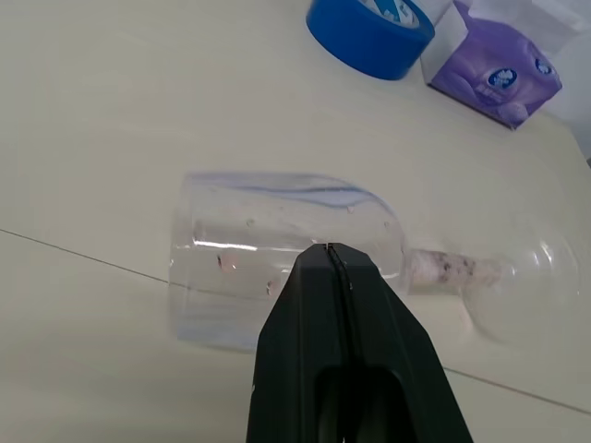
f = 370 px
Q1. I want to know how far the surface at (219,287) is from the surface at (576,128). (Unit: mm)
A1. Around 546 mm, point to point.

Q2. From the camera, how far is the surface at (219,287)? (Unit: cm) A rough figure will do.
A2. Depth: 15 cm.

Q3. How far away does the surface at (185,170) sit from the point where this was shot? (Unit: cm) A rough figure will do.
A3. I'd say 18 cm.

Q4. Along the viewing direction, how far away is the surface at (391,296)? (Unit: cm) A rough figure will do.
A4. About 7 cm.

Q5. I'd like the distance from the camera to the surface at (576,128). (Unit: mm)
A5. Roughly 479 mm from the viewpoint.

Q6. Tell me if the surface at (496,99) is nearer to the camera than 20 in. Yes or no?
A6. yes

